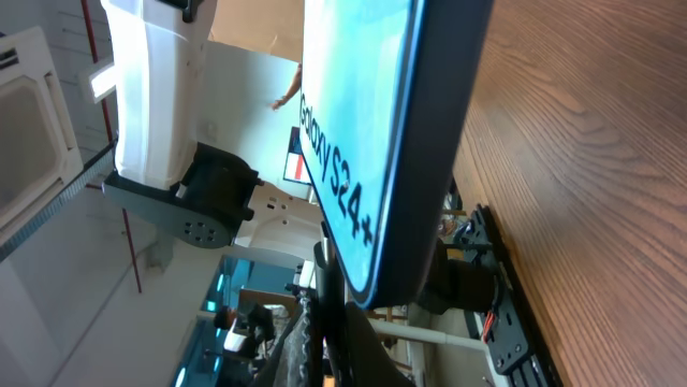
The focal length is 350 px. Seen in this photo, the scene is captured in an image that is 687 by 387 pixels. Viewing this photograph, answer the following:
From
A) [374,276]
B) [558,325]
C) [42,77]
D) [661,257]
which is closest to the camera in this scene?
[374,276]

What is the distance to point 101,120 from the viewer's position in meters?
3.869

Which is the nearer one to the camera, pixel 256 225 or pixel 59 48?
pixel 256 225

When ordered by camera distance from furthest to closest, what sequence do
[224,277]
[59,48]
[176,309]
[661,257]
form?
1. [224,277]
2. [176,309]
3. [59,48]
4. [661,257]

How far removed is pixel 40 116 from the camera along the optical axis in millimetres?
2597

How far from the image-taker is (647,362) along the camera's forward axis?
0.276 meters

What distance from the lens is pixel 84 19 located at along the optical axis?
135.18 inches

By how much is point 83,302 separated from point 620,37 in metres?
5.176

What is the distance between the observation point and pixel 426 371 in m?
3.000

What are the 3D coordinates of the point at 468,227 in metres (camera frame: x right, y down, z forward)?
(0.211, 0.058, 0.572)

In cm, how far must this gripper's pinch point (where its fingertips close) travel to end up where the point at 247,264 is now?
555.8

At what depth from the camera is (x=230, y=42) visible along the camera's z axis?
35.19 inches

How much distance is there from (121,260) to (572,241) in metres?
5.555

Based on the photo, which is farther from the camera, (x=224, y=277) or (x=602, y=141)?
(x=224, y=277)

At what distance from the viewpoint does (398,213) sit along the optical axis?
0.137 feet

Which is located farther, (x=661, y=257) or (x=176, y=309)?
(x=176, y=309)

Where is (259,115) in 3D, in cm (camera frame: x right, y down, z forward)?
(-99.8, -94.1, 428.9)

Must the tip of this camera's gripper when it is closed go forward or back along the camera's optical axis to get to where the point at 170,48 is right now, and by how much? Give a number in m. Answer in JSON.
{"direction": "forward", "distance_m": 0.138}

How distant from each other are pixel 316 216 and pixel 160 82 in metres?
0.203

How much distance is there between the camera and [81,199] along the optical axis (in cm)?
371.0

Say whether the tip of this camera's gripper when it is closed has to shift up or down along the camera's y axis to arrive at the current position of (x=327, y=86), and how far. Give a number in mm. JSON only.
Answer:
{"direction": "up", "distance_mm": 56}

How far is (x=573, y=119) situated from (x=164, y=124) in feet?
1.469

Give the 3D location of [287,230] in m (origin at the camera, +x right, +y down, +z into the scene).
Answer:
(-0.057, 0.041, 0.376)

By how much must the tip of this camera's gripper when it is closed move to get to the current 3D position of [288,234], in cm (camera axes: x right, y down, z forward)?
(-5.6, 1.1, 28.3)

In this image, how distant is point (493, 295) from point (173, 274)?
5.486 meters

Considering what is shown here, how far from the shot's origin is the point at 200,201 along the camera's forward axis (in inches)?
13.34

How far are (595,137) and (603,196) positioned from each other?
72 mm
